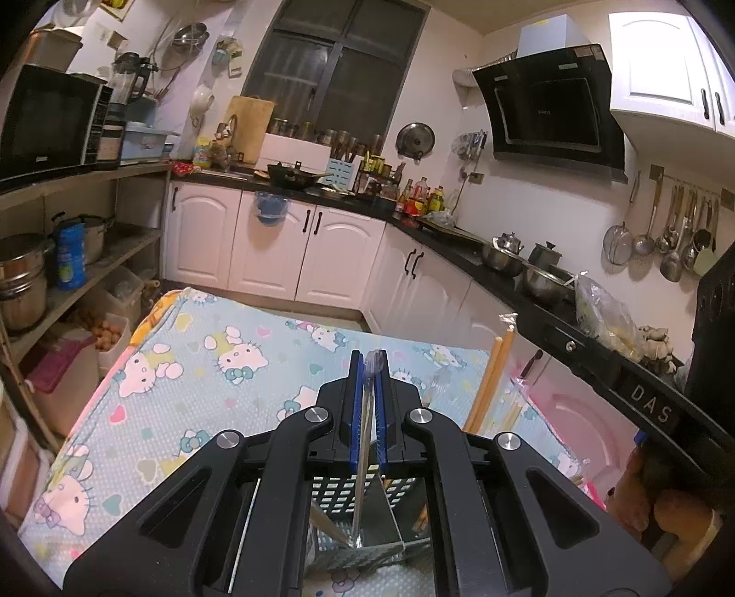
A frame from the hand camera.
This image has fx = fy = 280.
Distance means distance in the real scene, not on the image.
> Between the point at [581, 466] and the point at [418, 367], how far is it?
About 1.3 ft, straight-line.
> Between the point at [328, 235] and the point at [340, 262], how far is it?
About 0.6 ft, straight-line.
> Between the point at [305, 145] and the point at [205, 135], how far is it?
About 2.4 ft, straight-line.
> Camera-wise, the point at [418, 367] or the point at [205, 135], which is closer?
The point at [418, 367], it seems.
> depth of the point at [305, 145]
The depth is 5.7 ft.
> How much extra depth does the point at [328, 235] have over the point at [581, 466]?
That's about 3.9 ft.
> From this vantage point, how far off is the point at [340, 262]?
Looks like 5.3 ft.
